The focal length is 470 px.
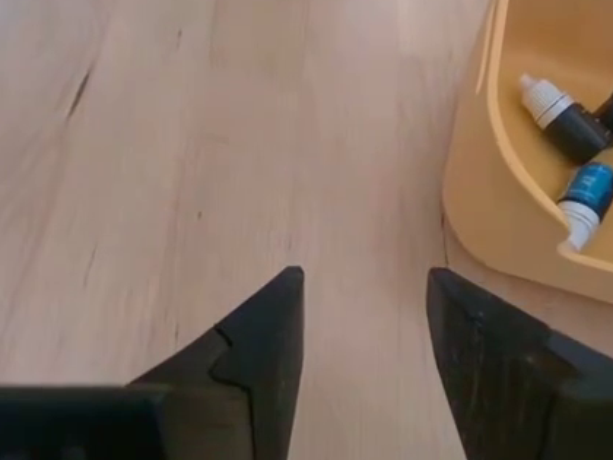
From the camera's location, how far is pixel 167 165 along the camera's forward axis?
0.646 ft

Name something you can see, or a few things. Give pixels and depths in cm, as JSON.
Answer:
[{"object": "blue-labelled bottle", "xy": [588, 192], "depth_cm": 18.9}]

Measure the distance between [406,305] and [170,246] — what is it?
0.308ft

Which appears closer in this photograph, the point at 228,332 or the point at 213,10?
the point at 228,332

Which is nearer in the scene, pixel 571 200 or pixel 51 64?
pixel 571 200

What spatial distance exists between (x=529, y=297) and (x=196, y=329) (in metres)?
0.130

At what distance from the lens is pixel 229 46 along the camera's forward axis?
0.220 metres

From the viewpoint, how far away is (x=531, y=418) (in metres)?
0.064

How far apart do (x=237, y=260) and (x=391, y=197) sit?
2.70 inches

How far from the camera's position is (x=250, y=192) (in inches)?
7.65

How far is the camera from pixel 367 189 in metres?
0.198

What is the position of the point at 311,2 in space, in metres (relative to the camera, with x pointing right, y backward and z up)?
(0.003, -0.232, 0.114)

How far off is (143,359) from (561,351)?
142 mm

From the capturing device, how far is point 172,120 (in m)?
0.204

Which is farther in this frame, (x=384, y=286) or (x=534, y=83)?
(x=534, y=83)

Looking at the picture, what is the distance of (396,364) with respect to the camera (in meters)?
0.173

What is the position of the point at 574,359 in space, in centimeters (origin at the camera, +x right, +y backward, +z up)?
(3.7, -6.4, -1.8)

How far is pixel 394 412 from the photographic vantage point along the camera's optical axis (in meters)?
0.168
